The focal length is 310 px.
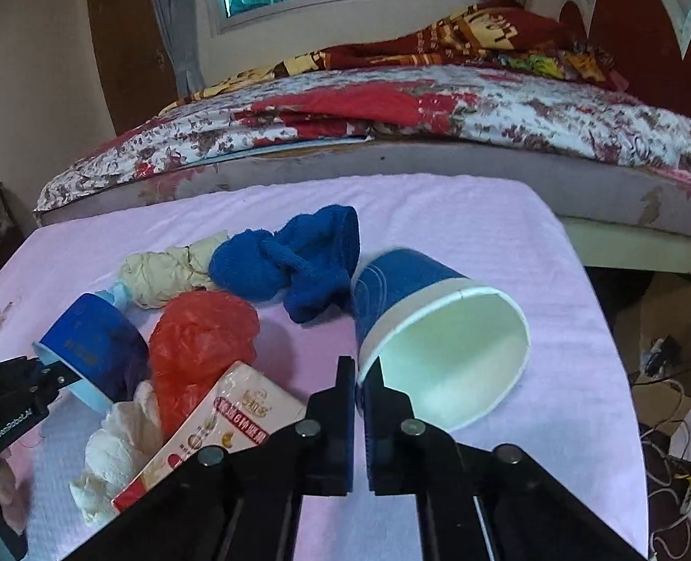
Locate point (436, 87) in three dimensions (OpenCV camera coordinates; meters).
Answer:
(0.136, -0.293, 0.393)

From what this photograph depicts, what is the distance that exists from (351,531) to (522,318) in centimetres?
12.2

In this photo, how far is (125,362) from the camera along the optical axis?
15.8 centimetres

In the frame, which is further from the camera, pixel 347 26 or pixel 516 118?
pixel 347 26

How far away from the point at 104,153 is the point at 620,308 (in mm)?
1340

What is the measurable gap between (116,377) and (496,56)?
130.0 cm

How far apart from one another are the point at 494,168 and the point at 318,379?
0.341 m

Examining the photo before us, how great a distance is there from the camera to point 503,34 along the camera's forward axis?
732 mm

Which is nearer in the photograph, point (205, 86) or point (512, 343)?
point (512, 343)

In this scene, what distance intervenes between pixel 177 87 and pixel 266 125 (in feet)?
6.001

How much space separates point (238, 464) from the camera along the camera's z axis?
6.7 cm

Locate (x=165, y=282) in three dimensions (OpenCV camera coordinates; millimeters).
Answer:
(-146, 1, 225)

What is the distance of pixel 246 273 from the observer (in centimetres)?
20.6

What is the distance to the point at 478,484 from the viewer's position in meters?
0.062

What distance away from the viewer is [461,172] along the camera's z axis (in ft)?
1.206

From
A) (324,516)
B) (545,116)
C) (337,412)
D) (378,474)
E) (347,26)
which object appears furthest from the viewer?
(347,26)

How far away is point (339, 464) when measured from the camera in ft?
0.225

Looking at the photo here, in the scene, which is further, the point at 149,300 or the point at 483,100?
the point at 483,100

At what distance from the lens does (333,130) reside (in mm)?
383

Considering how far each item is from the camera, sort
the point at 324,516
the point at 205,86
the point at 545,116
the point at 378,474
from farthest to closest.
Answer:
the point at 205,86 → the point at 545,116 → the point at 324,516 → the point at 378,474

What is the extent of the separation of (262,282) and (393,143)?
0.265 metres

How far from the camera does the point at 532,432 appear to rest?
0.409 ft

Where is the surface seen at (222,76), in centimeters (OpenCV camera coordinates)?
(-79.7, -130.5, 157.9)
